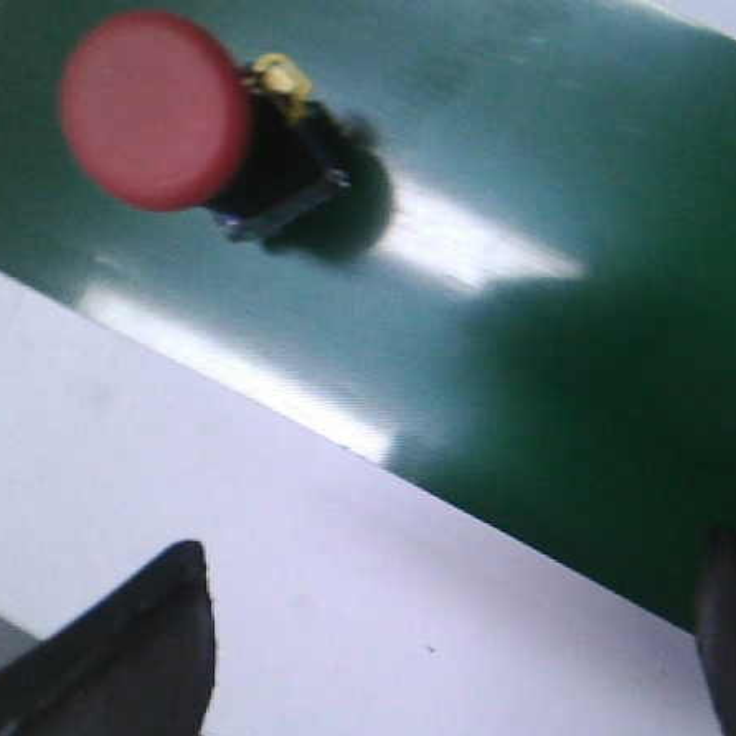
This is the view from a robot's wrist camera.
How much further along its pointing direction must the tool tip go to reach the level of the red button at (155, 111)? Approx. 49 mm.
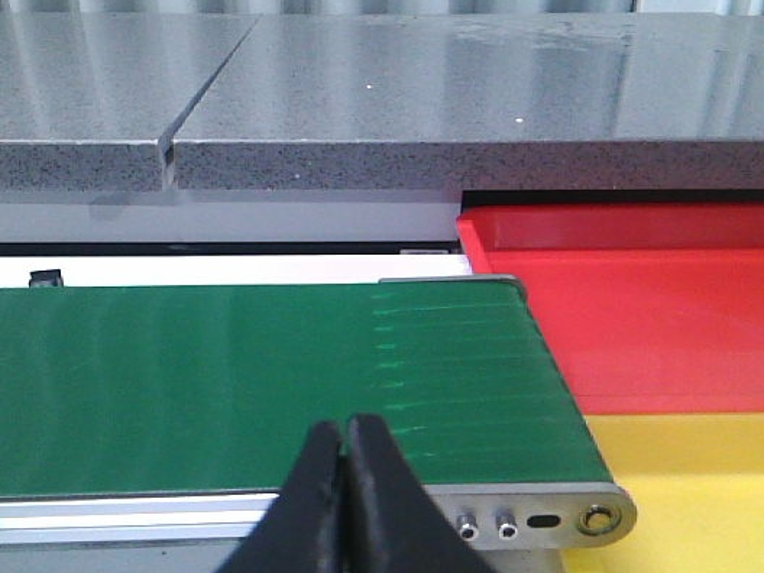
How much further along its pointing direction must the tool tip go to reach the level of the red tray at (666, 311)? Approx. 349 mm.
